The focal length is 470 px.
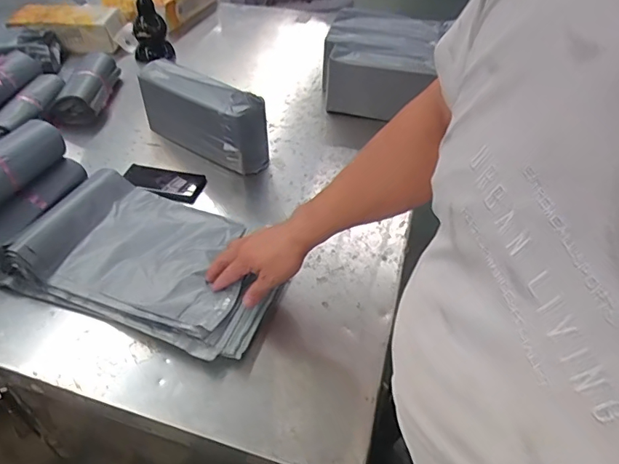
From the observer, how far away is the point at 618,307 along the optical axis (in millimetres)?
209

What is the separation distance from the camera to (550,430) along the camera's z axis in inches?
9.79

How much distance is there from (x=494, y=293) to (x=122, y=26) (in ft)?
4.949

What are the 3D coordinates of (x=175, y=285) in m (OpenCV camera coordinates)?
(-0.205, 0.082, 0.703)

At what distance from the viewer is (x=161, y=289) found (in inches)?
27.45

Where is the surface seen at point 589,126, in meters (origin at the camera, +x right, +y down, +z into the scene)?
(0.126, -0.048, 0.222)

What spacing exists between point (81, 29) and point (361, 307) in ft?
3.998

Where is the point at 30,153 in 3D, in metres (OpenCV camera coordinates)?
(-0.492, -0.138, 0.793)

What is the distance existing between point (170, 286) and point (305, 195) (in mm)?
331

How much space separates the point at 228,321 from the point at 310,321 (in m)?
0.123

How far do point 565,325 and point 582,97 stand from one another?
0.107 meters

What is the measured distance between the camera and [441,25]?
113.5 centimetres

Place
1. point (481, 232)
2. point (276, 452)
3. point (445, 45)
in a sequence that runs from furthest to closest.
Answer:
1. point (276, 452)
2. point (445, 45)
3. point (481, 232)

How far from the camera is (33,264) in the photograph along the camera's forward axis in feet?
2.277

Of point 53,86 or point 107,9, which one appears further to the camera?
point 107,9

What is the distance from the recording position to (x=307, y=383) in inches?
24.81

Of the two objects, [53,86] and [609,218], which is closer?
[609,218]

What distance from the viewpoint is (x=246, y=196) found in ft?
2.961

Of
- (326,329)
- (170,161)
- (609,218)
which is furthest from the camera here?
(170,161)

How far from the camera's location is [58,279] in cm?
71.0

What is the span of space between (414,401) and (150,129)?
36.01 inches

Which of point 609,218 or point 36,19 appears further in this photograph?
point 36,19

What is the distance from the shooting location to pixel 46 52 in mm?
1292
